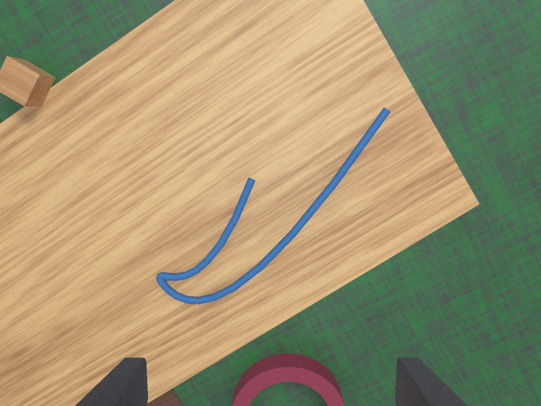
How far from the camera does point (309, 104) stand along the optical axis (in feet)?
1.268

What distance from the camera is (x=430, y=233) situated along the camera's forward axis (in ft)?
1.336

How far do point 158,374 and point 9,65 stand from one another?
0.293 metres

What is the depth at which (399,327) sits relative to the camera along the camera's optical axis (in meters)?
0.425

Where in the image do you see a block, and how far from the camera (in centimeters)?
[25, 82], 35.7 centimeters

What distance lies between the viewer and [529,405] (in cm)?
44.0

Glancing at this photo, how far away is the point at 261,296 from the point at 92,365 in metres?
0.173

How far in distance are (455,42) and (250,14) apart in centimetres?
16.8

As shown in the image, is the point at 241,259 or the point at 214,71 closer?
the point at 214,71

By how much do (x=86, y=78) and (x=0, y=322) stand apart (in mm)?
237

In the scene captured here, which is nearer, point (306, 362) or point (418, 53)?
point (418, 53)

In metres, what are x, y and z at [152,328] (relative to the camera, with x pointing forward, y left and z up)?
(0.425, 0.108, -0.115)

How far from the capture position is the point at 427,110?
0.388 m

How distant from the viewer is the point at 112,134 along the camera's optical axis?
0.391 m

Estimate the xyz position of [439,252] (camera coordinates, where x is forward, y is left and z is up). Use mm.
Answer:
(411, -150, -44)

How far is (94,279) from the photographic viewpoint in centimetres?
41.6

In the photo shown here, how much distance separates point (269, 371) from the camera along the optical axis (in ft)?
1.334
